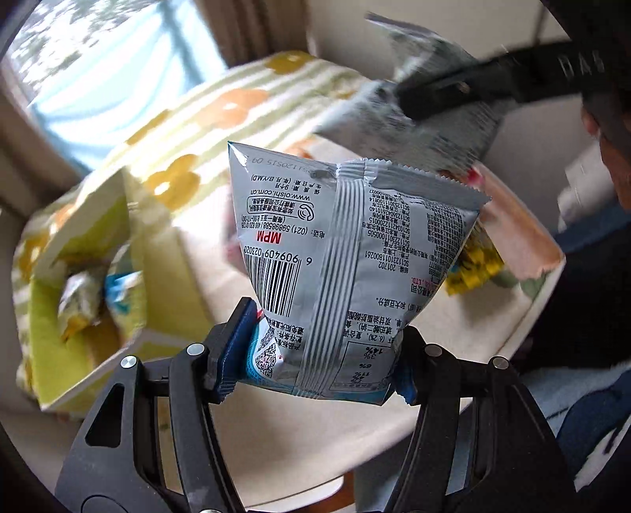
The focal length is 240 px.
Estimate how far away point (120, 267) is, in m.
0.234
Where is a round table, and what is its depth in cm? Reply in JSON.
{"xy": [300, 438], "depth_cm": 19.7}
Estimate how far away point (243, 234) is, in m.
0.077
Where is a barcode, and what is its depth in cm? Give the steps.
Position in the image: (273, 284)
Edge pixels: (266, 310), (272, 259)
Size in the image = sqrt((272 - 266)**2 + (310 - 259)**2) = 51 px
Physical size ~ 1.6 cm
Depth = focal length * physical size / size in the image = 240 * 1.6 / 51 = 7.5 cm
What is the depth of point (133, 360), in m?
0.061
